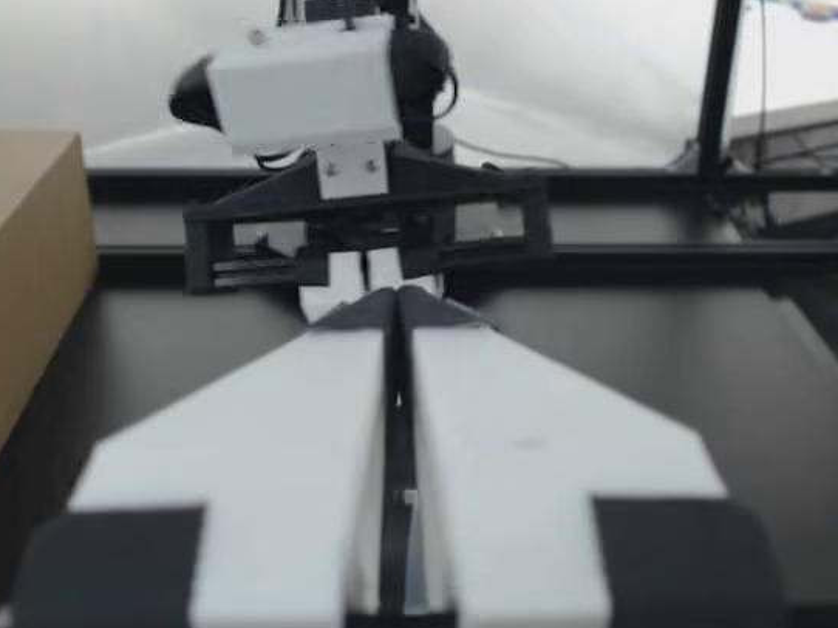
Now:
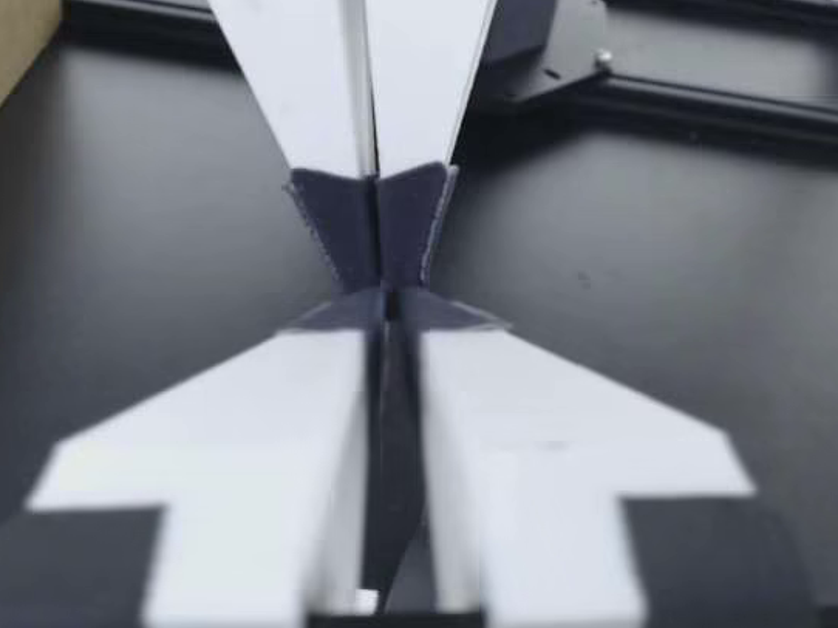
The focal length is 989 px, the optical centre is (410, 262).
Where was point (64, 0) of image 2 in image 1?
[100, 256]
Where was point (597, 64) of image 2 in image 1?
[492, 239]
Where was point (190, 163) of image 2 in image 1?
[209, 348]
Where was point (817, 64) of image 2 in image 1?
[660, 217]
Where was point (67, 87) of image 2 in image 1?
[112, 312]
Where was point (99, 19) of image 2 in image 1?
[127, 264]
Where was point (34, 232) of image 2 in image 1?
[108, 406]
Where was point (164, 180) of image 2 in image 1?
[192, 361]
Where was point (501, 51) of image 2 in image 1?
[421, 240]
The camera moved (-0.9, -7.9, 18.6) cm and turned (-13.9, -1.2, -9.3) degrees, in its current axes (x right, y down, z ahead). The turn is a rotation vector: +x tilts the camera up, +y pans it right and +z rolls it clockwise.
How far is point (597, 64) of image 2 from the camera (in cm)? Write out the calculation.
Same point in image 1: (492, 239)
Lens distortion: small
Without the rotation = (492, 239) rotated by (13.9, 1.2, 9.3) degrees = (539, 10)
Disparity in x = 539 − 597 = -58 px
Pixels from centre = 539 − 410 = 129 px
Depth = (focal length × move right − pixels from centre × move ahead) ÷ disparity = (989 × (-0.9) − 129 × 18.6) ÷ (-58) = (-890.1 − 2399.4) ÷ (-58) = -3289.5 ÷ (-58) = 56.7 cm
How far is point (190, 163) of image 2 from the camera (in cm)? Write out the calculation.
Same point in image 1: (209, 348)
Lens distortion: small
Without the rotation = (209, 348) rotated by (13.9, 1.2, 9.3) degrees = (236, 75)
Disparity in y = 75 − 163 = -88 px
Pixels from centre = 75 − 262 = -187 px
Depth = (focal length × move down − pixels from centre × move ahead) ÷ disparity = (989 × (-7.9) − (-187) × 18.6) ÷ (-88) = (-7813.1 − (-3478.2)) ÷ (-88) = -4334.9 ÷ (-88) = 49.3 cm
